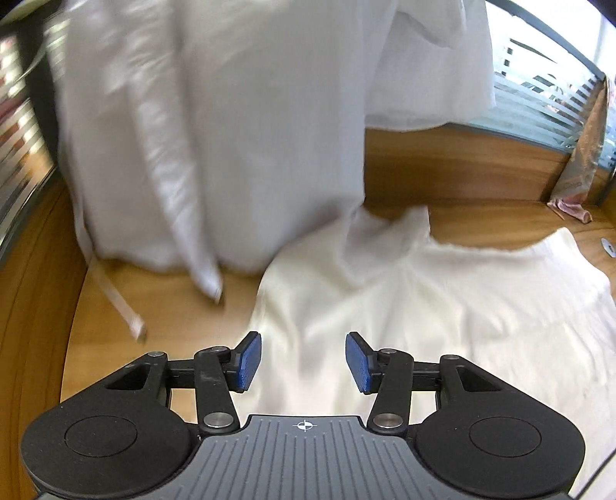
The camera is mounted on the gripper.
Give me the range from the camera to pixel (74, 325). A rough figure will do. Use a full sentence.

Looking through the camera, pixel (74, 325) is about 24cm away.

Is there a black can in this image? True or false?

false

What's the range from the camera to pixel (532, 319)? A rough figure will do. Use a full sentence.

From the viewpoint of this photo, pixel (532, 319) is 26cm away.

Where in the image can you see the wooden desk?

(481, 184)

